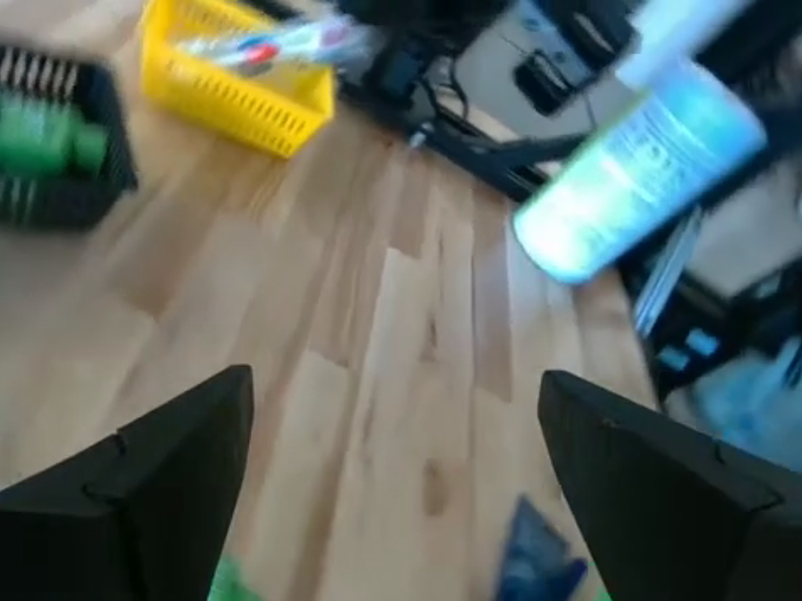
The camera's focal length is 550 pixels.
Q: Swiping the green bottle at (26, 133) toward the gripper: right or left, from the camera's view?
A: right
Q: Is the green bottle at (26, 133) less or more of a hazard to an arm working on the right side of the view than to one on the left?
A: less
